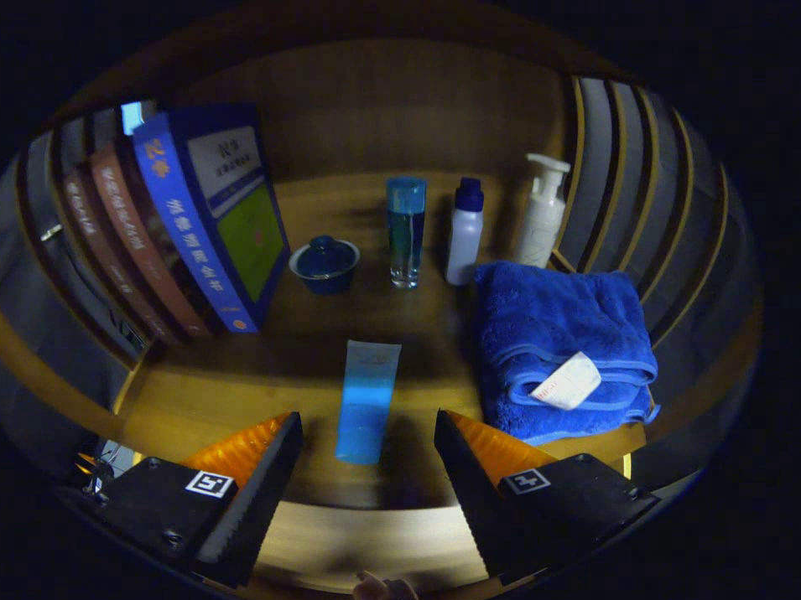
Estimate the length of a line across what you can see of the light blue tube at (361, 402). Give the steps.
Actual size: about 4.2 cm
Edges: (341, 400), (390, 406)
Apparent size = sqrt((390 - 341)^2 + (406 - 400)^2) = 49 px
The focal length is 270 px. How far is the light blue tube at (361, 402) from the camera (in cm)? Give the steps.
Distance from the camera = focal length * actual size / apparent size = 270 * 4.2 / 49 = 23.1 cm
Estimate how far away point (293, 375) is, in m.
0.26
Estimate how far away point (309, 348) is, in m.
0.28
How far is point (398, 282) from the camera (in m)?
0.34
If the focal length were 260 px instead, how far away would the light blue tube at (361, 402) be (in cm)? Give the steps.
Distance from the camera = focal length * actual size / apparent size = 260 * 4.2 / 49 = 22.3 cm
